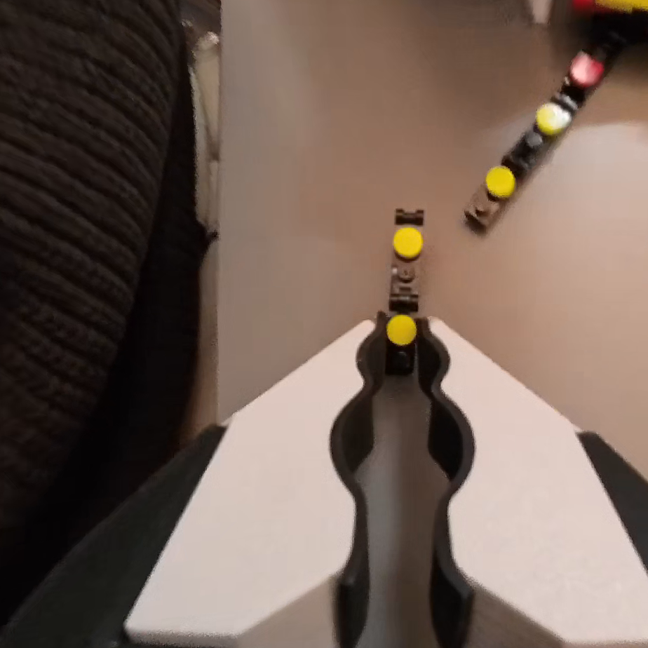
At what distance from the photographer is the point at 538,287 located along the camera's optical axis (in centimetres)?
15.8

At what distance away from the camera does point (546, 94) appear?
6.76 inches

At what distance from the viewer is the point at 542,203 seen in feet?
0.537

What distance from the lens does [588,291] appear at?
0.154 meters

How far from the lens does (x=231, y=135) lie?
7.77 inches

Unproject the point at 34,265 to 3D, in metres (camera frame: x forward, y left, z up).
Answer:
(0.147, 0.066, 0.013)

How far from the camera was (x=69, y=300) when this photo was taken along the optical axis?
155 mm

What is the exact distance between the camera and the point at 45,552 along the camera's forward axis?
176mm

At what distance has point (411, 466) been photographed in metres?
0.155

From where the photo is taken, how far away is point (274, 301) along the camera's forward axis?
0.179 m
